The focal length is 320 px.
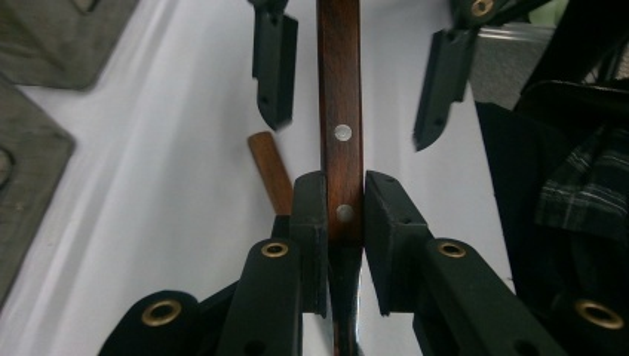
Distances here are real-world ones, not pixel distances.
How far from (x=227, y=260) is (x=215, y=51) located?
6.14 inches

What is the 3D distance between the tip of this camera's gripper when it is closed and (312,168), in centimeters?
9.0

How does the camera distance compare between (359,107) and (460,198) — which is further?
(460,198)

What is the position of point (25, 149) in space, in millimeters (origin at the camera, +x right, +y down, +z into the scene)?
(-150, -15, 166)

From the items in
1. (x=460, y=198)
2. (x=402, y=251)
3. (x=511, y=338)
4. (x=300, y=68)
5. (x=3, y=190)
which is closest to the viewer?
(x=511, y=338)

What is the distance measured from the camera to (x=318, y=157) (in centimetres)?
20.5

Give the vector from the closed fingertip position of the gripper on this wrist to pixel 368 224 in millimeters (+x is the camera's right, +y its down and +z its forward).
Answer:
(5, 5, -25)

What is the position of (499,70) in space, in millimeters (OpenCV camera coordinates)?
(550, -322, 954)

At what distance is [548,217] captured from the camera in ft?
0.86

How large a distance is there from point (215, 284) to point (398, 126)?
0.489 feet

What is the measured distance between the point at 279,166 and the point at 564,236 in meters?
0.24

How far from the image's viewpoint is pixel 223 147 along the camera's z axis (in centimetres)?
20.6

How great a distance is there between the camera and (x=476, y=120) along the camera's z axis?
222mm

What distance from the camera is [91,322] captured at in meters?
0.16

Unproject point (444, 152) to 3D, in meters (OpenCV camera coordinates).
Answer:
(0.085, -0.017, 0.211)

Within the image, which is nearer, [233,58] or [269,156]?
[269,156]

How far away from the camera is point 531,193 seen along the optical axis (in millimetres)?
281

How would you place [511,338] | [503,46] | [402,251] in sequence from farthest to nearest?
[503,46] > [402,251] > [511,338]

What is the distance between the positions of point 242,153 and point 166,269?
0.08 m

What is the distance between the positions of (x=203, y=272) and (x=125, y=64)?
165mm

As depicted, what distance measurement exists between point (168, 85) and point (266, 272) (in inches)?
8.05

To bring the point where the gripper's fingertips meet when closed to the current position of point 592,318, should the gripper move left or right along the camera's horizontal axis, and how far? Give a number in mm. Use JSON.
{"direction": "right", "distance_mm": 37}

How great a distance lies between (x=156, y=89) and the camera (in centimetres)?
22.3

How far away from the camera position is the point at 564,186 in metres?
0.27

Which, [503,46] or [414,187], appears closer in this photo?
[414,187]

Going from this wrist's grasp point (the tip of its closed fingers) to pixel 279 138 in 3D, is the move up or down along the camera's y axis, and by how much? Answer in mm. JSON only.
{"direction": "up", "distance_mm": 33}

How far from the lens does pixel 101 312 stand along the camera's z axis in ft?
0.53
